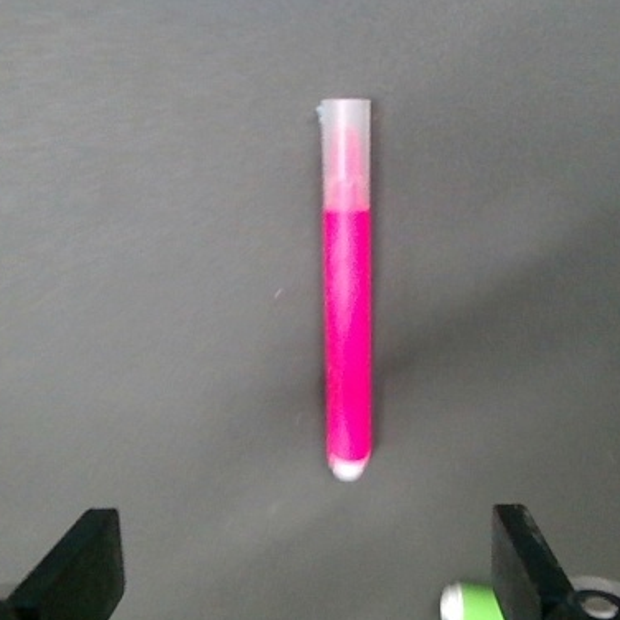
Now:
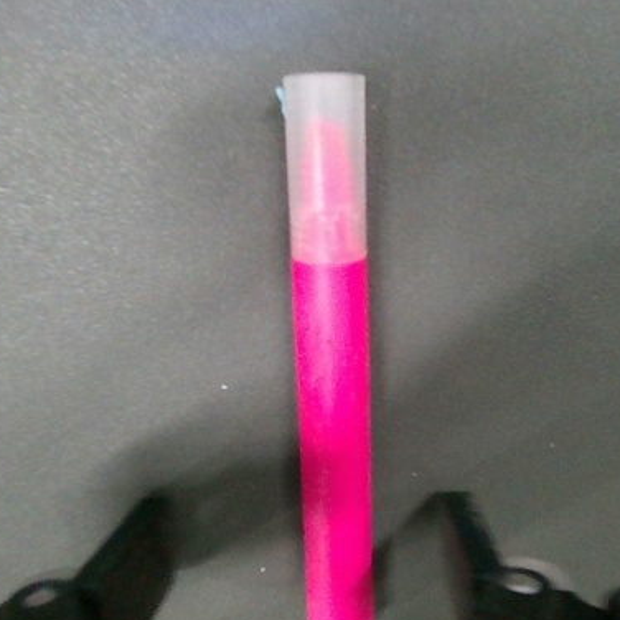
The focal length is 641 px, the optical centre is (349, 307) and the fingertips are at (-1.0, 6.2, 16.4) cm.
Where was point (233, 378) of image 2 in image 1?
[282, 287]
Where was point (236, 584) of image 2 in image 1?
[276, 428]
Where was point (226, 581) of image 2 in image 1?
[272, 427]
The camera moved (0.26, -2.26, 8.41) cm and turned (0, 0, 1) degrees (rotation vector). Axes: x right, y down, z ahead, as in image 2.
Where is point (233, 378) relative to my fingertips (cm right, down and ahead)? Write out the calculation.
Same point in image 1: (282, 287)
Lens distortion: small
Corrected for the turn = (282, 287) rotated by (0, 0, -1) degrees = (282, 288)
Parallax in y = 288 - 378 = -90 px
Pixels from centre = 288 - 307 = -19 px
Depth = (focal length · move down - pixels from centre · move ahead) / parallax = (641 · (-2.26) - (-19) · 8.41) / (-90) = (-1448.66 - (-159.79)) / (-90) = -1288.87 / (-90) = 14.3 cm
Right of the camera = (x - centre x) · depth / focal length = (233 - 349) · 14.3 / 641 = -2.6 cm
Down from the camera = (y - centre y) · depth / focal length = (378 - 307) · 14.3 / 641 = 1.6 cm
Offset = (right, down, depth) - fingertips = (-2.6, 1.6, 14.3) - (-1.0, 6.2, 16.4) = (-1.6, -4.6, -2.1) cm
Would closing now pinch that exact spot? no
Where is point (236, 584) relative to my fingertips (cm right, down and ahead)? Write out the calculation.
Same point in image 1: (276, 428)
Lens distortion: small
Corrected for the turn = (276, 428) rotated by (0, 0, -1) degrees = (278, 429)
Parallax in y = 429 - 584 = -155 px
Pixels from centre = 429 - 307 = 122 px
Depth = (focal length · move down - pixels from centre · move ahead) / parallax = (641 · (-2.26) - 122 · 8.41) / (-155) = (-1448.66 - 1026.02) / (-155) = -2474.68 / (-155) = 16.0 cm
Right of the camera = (x - centre x) · depth / focal length = (236 - 349) · 16.0 / 641 = -2.8 cm
Down from the camera = (y - centre y) · depth / focal length = (584 - 307) · 16.0 / 641 = 6.9 cm
Offset = (right, down, depth) - fingertips = (-2.8, 6.9, 16.0) - (-1.0, 6.2, 16.4) = (-1.8, 0.7, -0.4) cm
Would closing now pinch that exact spot? yes
